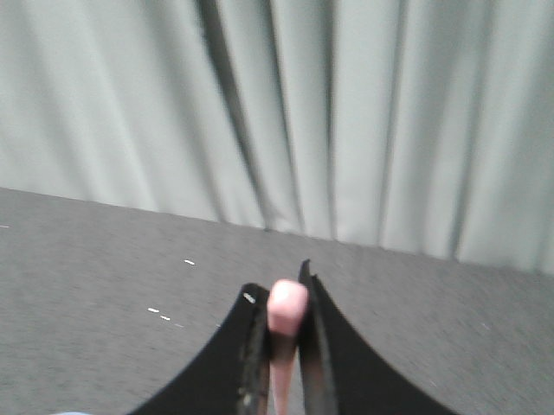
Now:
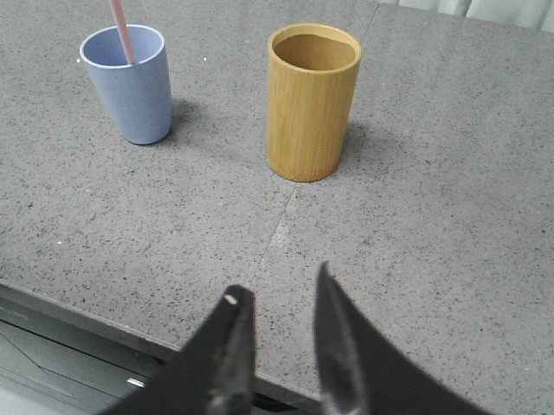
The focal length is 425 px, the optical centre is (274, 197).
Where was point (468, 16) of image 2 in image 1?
[459, 258]
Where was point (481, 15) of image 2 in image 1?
[473, 257]
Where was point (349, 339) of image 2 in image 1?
on the gripper
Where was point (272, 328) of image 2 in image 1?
out of view
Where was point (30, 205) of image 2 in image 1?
out of view
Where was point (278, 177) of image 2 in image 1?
out of view
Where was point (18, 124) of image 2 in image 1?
out of view
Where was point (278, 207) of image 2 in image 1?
out of view
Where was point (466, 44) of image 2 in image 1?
[466, 304]
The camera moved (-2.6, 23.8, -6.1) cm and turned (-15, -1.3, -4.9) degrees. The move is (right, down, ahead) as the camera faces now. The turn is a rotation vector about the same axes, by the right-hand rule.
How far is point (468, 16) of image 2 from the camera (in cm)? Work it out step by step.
Same point in image 1: (459, 258)
Lens distortion: small
With the camera's turn undone = (459, 258) rotated by (15, 1.3, 4.9) degrees = (468, 162)
Parallax in y = 162 - 16 = 146 px
Pixels from centre = 162 - 197 = -35 px
Depth = (focal length * move down - pixels from centre * move ahead) / parallax = (425 * 23.8 - (-35) * (-6.1)) / 146 = (10115 - 213.5) / 146 = 9901.5 / 146 = 67.8 cm
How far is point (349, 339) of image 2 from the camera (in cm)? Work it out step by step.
Same point in image 1: it moves with the camera, so can't triangulate
Estimated depth ~ 8.2 cm
